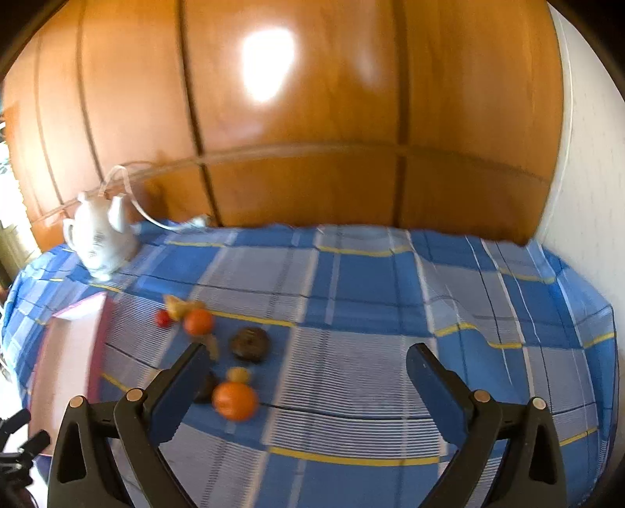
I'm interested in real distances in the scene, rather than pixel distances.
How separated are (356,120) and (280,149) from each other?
0.477 feet

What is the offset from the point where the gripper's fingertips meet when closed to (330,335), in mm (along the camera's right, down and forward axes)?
(27, 40, 153)

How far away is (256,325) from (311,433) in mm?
155

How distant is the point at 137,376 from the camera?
234 millimetres

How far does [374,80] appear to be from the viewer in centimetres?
28.1

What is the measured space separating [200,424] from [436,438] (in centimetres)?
24.2

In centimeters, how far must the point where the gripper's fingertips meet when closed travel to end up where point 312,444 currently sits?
13.8

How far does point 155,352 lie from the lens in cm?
26.6

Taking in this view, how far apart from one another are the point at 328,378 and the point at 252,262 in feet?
0.767

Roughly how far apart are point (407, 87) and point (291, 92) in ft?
0.631

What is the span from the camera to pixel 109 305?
0.315m

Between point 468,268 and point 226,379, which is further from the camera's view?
point 468,268

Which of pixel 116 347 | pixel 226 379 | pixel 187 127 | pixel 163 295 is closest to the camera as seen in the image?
pixel 226 379

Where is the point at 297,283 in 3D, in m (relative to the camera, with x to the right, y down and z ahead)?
(-0.015, 0.015, 0.353)

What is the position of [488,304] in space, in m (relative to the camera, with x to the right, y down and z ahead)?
(0.278, 0.049, 0.292)

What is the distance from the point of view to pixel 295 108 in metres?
0.336

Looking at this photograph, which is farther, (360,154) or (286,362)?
(360,154)

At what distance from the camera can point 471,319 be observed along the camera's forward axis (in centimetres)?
25.1

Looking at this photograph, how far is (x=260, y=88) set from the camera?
1.029 ft

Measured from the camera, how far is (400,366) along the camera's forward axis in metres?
0.243

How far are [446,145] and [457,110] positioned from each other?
0.237ft

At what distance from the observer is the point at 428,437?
173 millimetres

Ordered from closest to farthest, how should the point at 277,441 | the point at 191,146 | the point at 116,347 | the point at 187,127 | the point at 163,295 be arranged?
the point at 277,441 < the point at 116,347 < the point at 163,295 < the point at 187,127 < the point at 191,146

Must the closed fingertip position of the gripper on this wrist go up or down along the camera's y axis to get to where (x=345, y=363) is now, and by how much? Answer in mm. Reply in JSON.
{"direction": "down", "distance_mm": 65}

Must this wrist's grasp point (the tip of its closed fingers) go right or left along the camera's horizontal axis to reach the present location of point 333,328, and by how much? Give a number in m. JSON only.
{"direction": "right", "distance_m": 0.030}

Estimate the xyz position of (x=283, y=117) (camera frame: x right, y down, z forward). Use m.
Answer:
(-0.042, -0.267, 0.349)

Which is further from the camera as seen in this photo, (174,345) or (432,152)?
(432,152)
